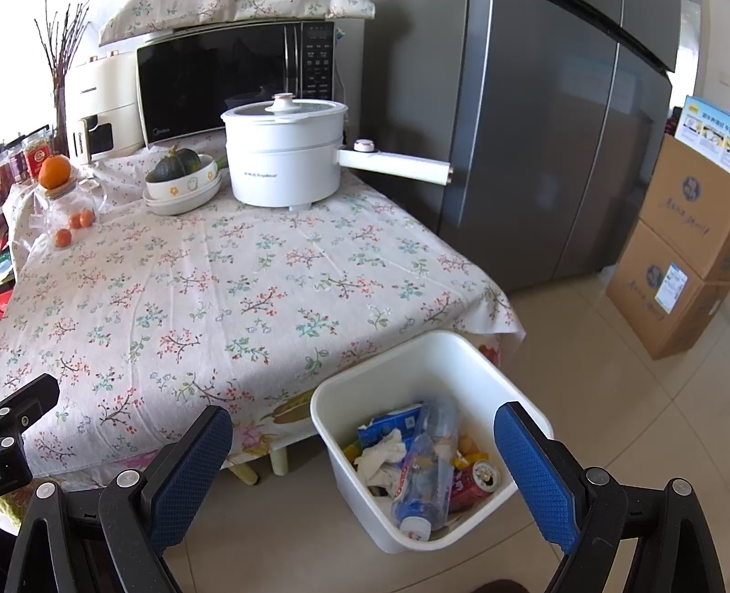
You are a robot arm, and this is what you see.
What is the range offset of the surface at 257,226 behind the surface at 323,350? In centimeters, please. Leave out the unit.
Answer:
20.2
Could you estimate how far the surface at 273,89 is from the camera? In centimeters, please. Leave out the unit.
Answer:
59.9
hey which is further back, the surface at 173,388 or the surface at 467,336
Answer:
surface at 467,336
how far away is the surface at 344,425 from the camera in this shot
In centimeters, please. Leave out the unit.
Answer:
40.8
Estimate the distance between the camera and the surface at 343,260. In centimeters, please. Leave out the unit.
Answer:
45.6
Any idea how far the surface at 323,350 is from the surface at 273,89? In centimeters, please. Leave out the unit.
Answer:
64.8
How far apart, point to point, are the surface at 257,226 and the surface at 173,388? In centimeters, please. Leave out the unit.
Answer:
34.6
